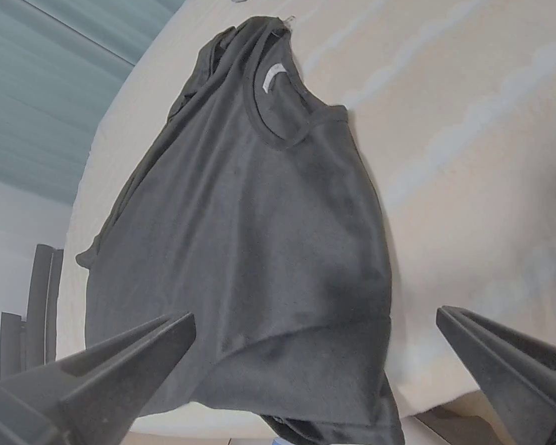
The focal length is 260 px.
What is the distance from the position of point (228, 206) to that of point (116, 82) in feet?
6.02

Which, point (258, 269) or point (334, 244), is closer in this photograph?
point (334, 244)

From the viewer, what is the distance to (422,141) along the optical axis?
12.8 centimetres

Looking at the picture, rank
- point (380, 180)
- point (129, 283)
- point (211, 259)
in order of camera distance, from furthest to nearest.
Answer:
point (129, 283)
point (211, 259)
point (380, 180)

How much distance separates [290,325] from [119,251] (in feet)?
1.20

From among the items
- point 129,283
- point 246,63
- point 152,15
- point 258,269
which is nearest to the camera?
point 258,269

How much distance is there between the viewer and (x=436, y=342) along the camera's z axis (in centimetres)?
10.8

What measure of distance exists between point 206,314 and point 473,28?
0.29 meters

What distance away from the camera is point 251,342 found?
0.17 m

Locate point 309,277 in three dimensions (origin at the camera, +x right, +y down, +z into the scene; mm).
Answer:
(18, 33, 153)

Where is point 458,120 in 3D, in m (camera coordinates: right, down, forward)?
(0.100, -0.055, 0.114)

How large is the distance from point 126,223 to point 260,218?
311 mm

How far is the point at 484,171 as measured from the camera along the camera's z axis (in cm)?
10.2

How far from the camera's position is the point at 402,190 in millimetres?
132

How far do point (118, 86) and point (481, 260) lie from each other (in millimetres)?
2028

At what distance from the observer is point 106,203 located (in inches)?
22.43

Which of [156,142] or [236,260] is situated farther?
[156,142]

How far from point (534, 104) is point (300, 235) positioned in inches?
6.17

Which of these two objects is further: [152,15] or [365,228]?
[152,15]

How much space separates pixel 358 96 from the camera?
6.48 inches

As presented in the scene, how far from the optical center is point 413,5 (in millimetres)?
144

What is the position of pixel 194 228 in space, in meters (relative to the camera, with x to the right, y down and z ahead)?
(-0.082, 0.007, 0.254)

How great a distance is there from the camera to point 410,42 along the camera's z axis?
14.3 centimetres
